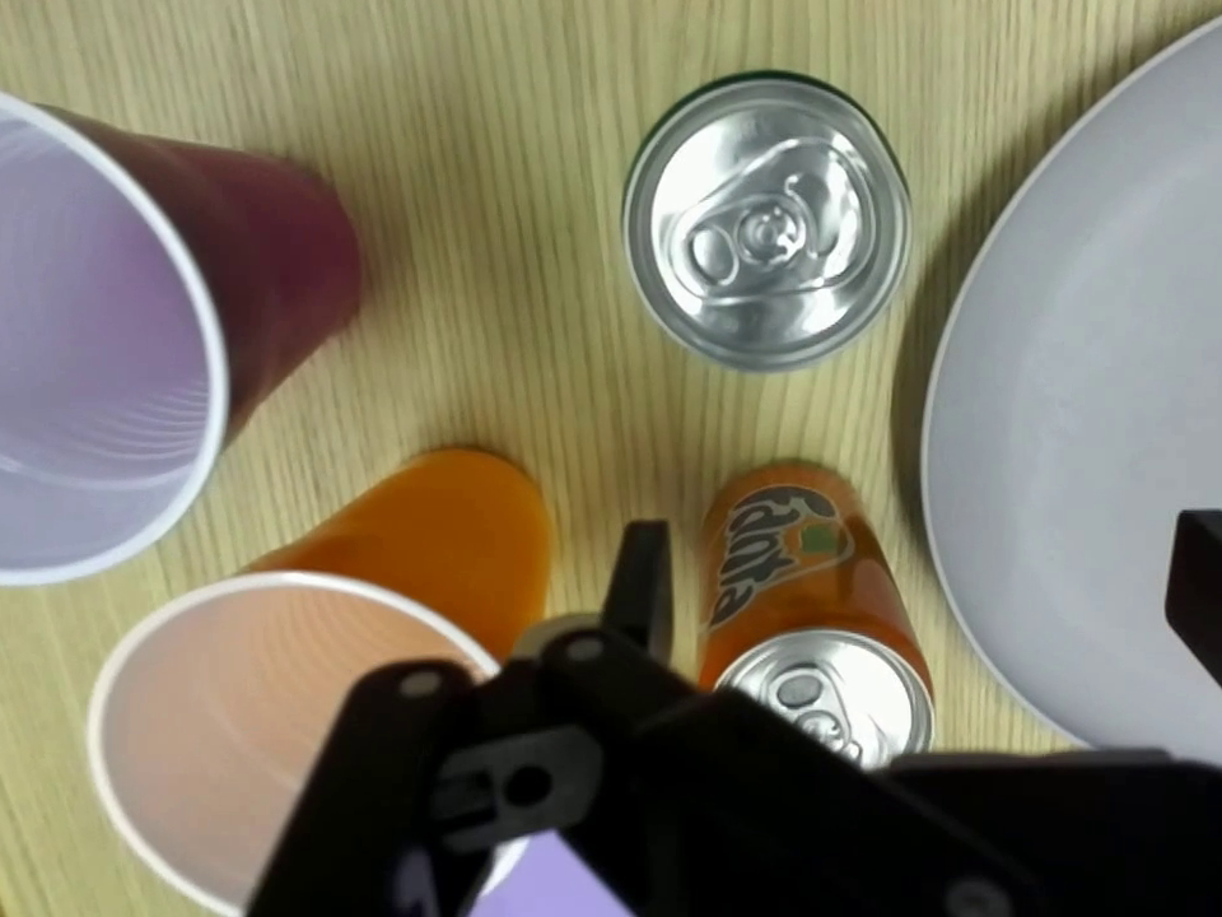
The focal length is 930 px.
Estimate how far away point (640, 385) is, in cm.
29.4
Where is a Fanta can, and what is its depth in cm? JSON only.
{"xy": [808, 645], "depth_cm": 19.9}
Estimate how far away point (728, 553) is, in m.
0.250
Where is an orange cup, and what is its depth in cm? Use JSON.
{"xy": [441, 536], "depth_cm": 22.3}
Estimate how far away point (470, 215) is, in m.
0.275
